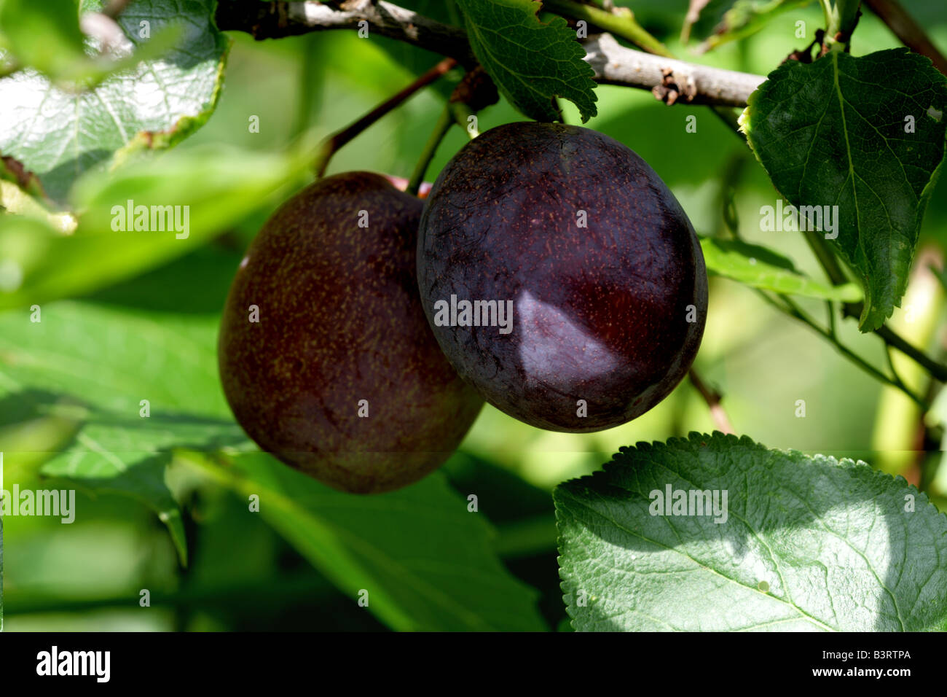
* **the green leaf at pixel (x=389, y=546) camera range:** 0.231 m
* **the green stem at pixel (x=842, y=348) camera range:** 0.206 m
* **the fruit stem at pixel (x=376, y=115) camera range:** 0.190 m
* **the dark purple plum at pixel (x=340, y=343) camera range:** 0.182 m
